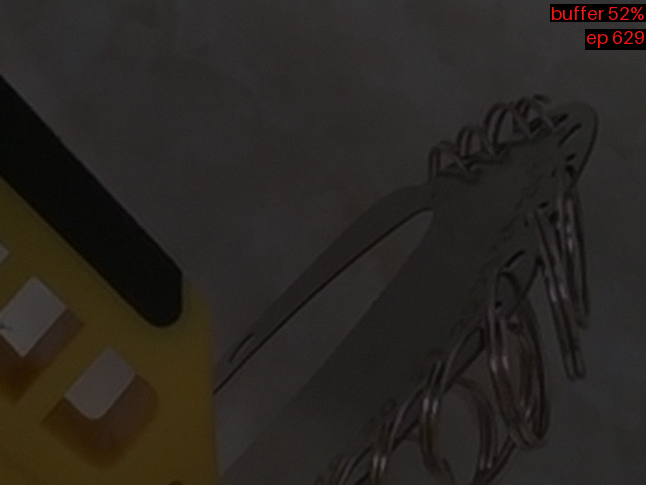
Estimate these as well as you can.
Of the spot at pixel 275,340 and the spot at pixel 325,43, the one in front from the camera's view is the spot at pixel 275,340.
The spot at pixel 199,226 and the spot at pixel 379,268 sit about 5.1 centimetres from each other.
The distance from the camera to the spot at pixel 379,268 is 26.5 centimetres.
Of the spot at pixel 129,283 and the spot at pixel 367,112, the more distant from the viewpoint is the spot at pixel 367,112.
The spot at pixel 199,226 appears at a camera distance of 27.0 centimetres.
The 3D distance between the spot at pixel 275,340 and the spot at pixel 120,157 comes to 7.3 centimetres.
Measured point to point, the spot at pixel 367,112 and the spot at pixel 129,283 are 19.9 centimetres apart.
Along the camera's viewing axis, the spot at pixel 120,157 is 28.0 centimetres out.
